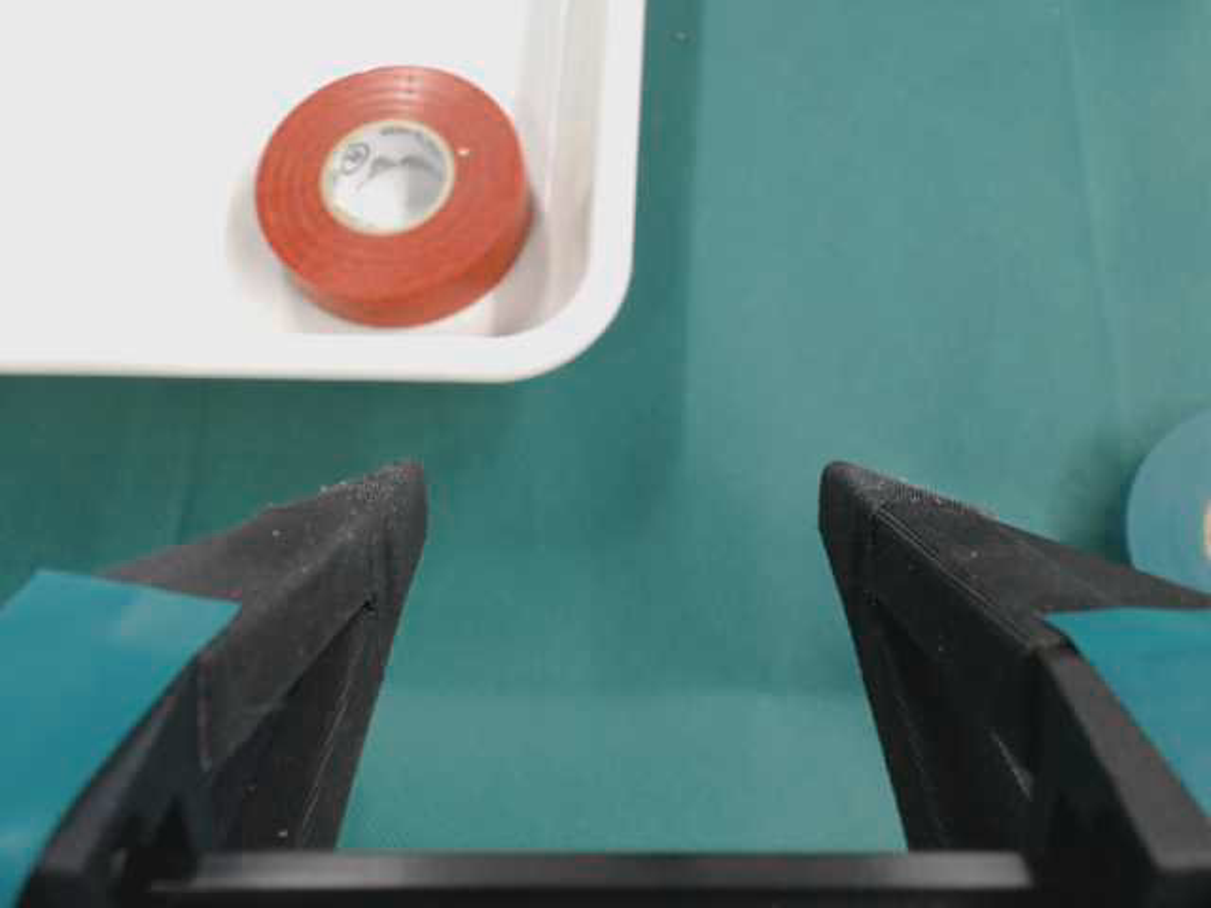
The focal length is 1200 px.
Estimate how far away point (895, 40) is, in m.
0.35
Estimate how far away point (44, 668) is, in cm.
9.1
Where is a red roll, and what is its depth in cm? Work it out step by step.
Location: (392, 193)
Edge pixels: (264, 229), (522, 165)
Size in the image = √((522 − 264)² + (229 − 165)²) = 266 px
Actual size ≈ 7.0 cm
Distance from the camera = focal length × actual size / size in the image = 1200 × 7.0 / 266 = 31.6 cm
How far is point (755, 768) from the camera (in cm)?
27.4
